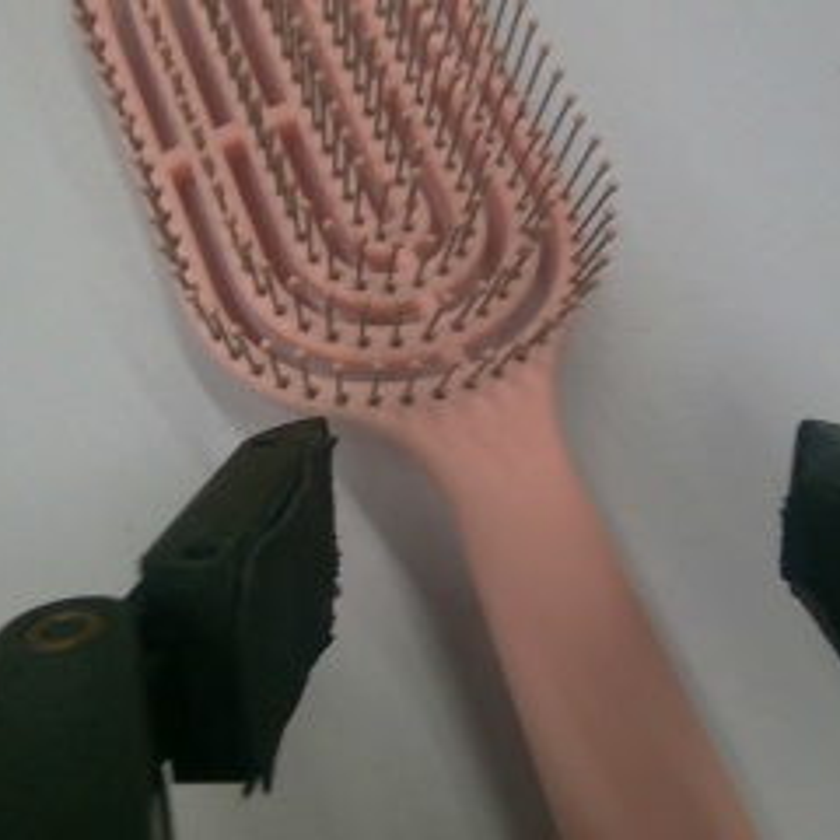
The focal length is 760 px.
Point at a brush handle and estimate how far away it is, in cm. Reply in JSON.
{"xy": [635, 778], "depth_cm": 10.9}
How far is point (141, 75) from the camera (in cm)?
13.1
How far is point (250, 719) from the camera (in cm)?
6.7
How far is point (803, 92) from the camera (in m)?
0.168
